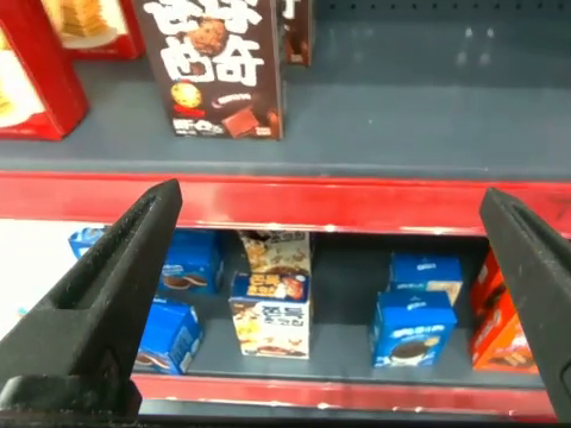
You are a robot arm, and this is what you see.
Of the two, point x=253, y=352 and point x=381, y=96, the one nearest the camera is point x=381, y=96.
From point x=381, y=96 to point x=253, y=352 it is 17.1 inches.
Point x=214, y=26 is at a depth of 9.8 inches.
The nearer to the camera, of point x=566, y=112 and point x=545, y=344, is point x=545, y=344.
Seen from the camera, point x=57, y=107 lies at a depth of 12.4 inches.
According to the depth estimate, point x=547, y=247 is 3.8 inches from the camera.
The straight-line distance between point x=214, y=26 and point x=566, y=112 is 11.8 inches.
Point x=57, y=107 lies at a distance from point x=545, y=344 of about 13.7 inches.
